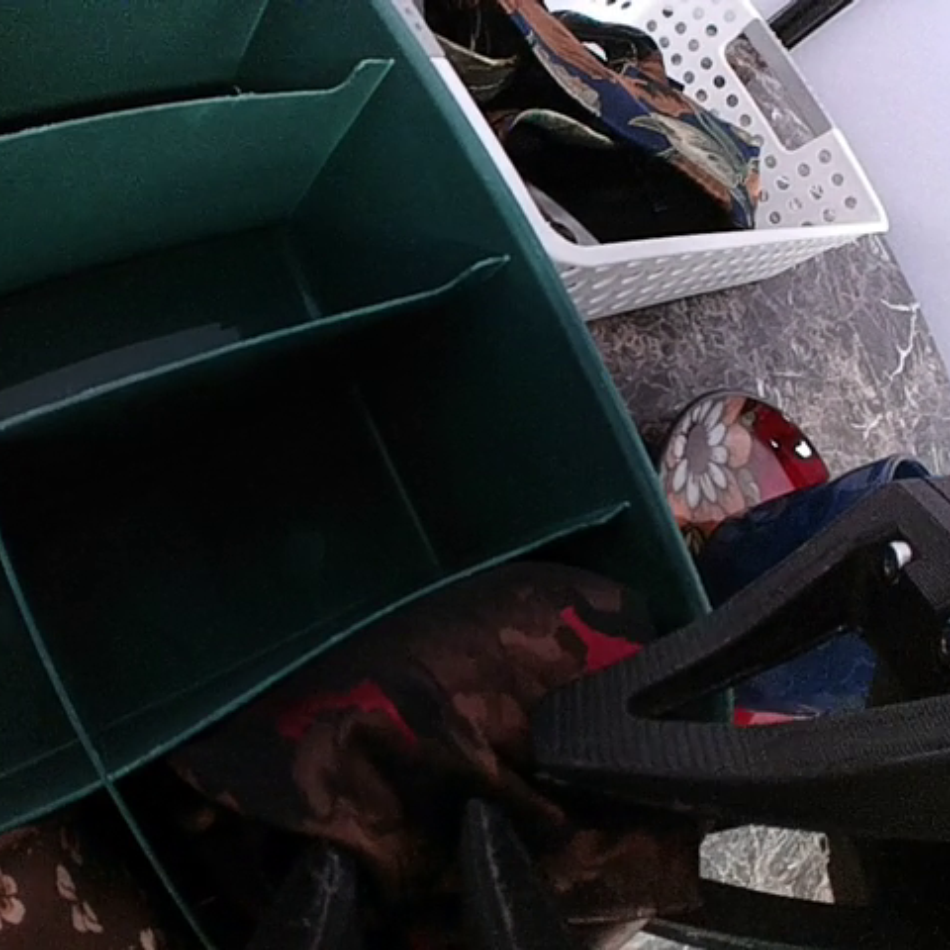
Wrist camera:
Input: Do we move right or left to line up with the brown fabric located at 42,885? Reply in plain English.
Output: I'm going with left.
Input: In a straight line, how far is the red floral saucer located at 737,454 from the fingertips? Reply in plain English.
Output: approx 9.6 inches
